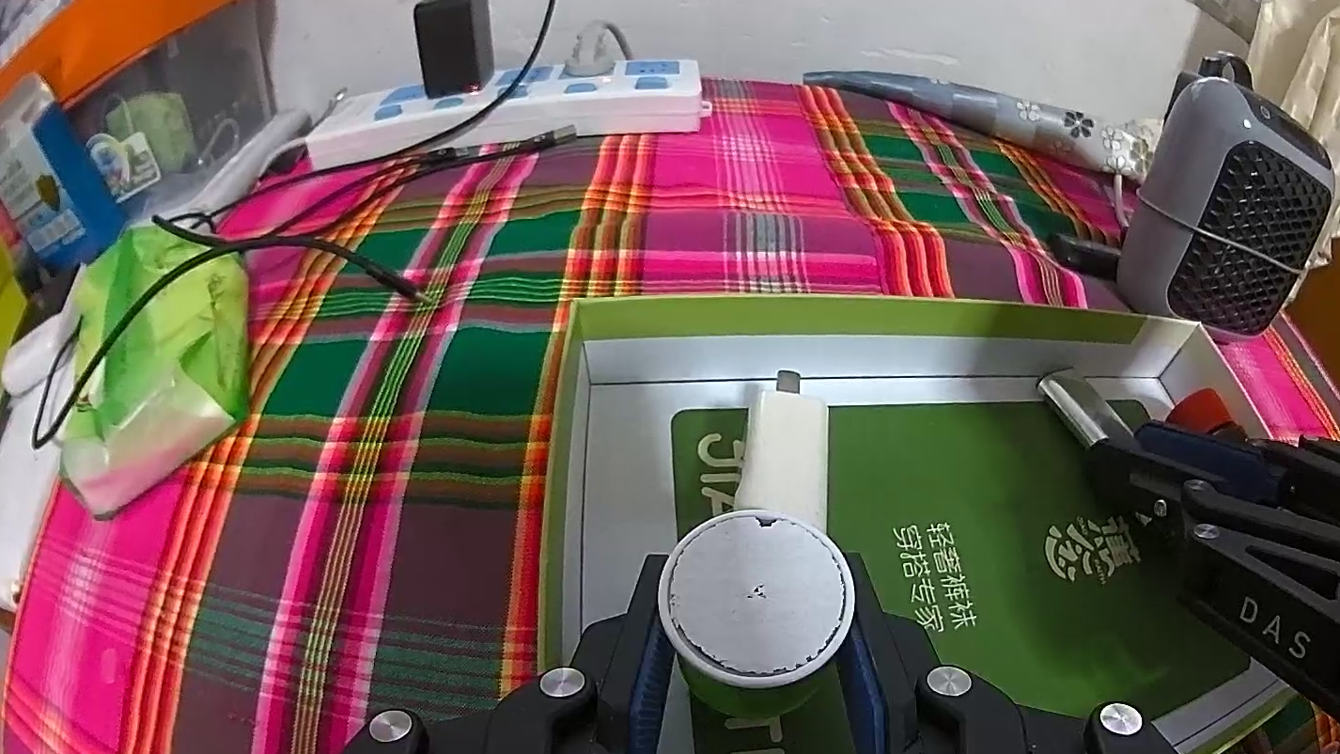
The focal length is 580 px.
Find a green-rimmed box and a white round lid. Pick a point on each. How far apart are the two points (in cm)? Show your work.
Green-rimmed box: at (972, 514), depth: about 16.0 cm
White round lid: at (757, 590), depth: about 9.6 cm
Gap across the image: about 6.4 cm
Depth gap = 16.0 - 9.6 = 6.4 cm
Distance = sqrt(gap across the image^2 + depth gap^2) = sqrt(6.4^2 + 6.4^2) = 9.1 cm
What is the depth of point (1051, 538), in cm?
15.7
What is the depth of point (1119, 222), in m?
0.312
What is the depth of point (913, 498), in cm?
16.2
